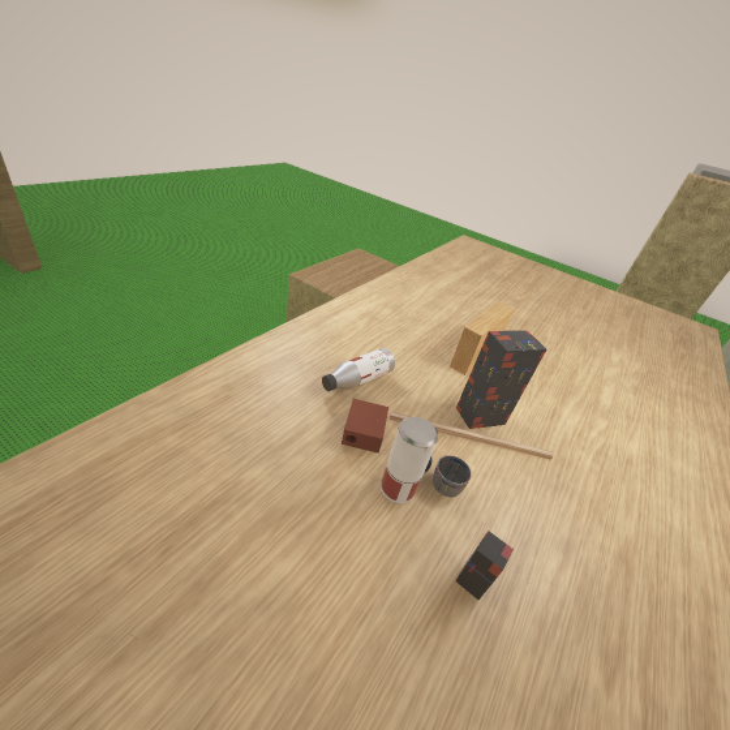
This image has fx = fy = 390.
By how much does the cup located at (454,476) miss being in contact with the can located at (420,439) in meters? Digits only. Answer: 0.031
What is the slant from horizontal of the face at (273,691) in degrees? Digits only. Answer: 0
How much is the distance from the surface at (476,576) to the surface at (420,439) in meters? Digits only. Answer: 0.172
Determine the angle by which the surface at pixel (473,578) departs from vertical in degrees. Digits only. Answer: 0
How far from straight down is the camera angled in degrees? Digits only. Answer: 53
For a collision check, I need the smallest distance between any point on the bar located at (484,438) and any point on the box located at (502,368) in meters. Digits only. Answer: 0.015
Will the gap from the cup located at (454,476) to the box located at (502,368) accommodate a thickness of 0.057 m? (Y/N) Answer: Y
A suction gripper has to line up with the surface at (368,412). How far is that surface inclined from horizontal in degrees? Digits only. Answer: 0
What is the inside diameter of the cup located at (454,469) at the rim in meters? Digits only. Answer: 0.050
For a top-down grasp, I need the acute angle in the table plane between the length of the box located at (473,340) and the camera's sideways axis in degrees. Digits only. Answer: 51
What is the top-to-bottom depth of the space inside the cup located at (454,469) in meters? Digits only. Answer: 0.034
